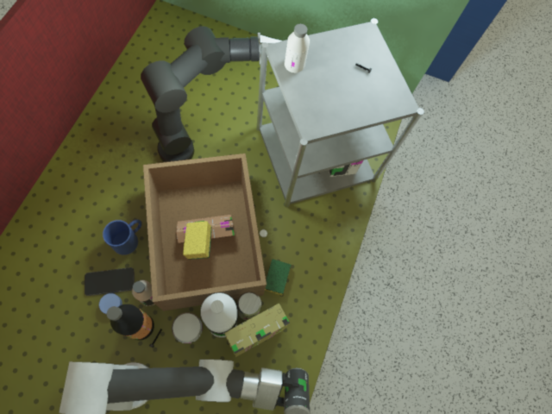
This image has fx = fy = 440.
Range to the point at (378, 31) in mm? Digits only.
1204
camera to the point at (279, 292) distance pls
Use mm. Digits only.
1319
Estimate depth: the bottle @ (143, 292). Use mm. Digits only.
1184
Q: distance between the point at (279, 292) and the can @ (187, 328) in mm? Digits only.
284
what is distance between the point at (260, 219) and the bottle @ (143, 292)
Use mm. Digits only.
437
